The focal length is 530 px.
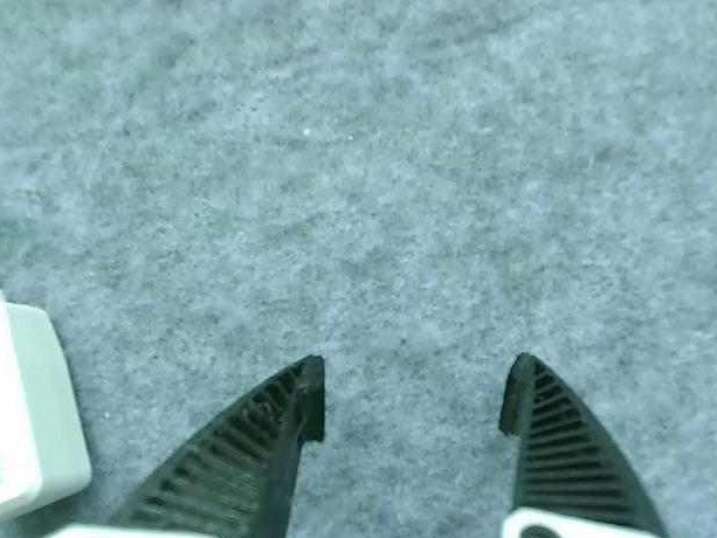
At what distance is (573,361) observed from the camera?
0.428 ft

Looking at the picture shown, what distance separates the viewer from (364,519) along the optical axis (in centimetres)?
13.0

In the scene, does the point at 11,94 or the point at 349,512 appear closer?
the point at 349,512

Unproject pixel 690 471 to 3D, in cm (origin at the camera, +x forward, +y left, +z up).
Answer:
(12.4, -7.9, -4.9)

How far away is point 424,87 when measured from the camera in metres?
0.14

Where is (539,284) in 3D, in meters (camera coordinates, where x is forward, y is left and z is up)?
(0.134, -0.046, -0.004)

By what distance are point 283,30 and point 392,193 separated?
5.6cm

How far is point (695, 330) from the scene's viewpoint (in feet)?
0.42

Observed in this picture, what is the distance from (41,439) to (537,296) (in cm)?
12.3

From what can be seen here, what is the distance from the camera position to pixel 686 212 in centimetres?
13.3

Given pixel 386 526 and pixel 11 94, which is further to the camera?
pixel 11 94

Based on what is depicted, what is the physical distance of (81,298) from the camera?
0.14 m

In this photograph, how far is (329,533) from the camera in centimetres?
13.0

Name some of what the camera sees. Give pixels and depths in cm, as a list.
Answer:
- white outlet block (14, 400): 12.1 cm

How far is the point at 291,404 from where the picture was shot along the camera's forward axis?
3.84 inches

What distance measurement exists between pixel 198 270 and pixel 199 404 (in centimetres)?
3.5

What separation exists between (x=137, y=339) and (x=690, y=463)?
142mm
